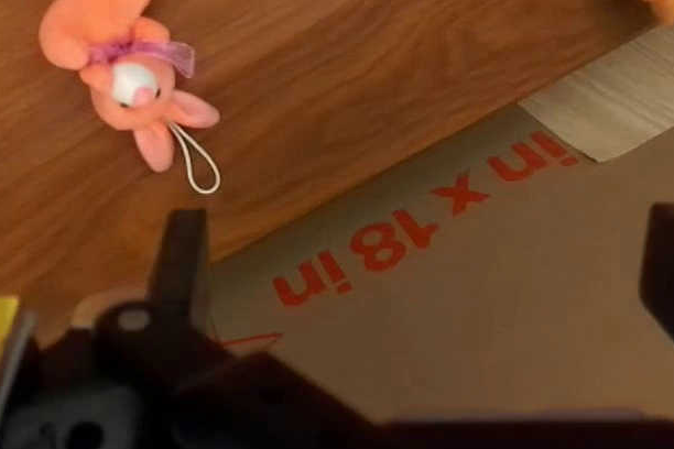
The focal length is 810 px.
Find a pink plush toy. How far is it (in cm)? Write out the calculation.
Location: (101, 40)
Endpoints: (96, 111), (194, 61)
Size in pixels = √((194 − 96)² + (111 − 61)²) = 110 px
Real size ≈ 4.6 cm
Distance from the camera = focal length × real size ÷ size in pixels = 810 × 4.6 ÷ 110 = 33.9 cm
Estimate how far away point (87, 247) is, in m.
0.373
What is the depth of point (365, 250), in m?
0.387
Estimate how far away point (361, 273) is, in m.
0.377
